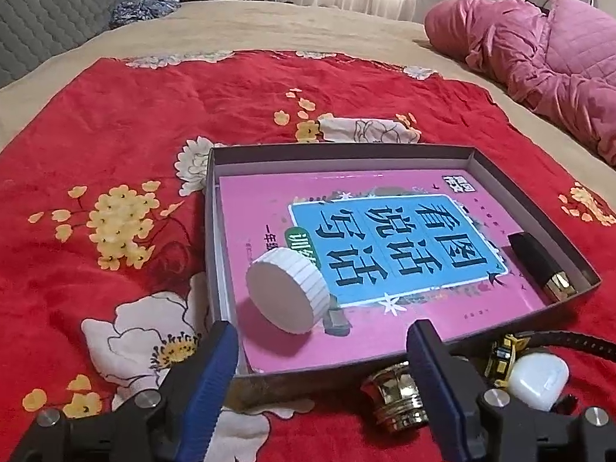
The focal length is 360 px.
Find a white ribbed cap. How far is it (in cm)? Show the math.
Location: (288, 291)
Edges: (261, 255), (315, 326)
Size in the image = sqrt((315 - 261)**2 + (326 - 255)**2) = 89 px
Real size ~ 4.9 cm
Distance from the camera = focal length * real size / size in the image = 360 * 4.9 / 89 = 19.8 cm
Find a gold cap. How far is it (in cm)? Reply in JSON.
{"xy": [397, 396], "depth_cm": 17.3}
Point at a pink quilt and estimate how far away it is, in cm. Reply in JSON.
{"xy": [593, 82], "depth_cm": 64.0}
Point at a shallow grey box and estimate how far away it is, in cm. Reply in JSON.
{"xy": [341, 153], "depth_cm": 35.8}
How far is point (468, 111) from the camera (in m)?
0.602
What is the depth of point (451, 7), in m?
0.972
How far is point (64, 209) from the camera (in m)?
0.247
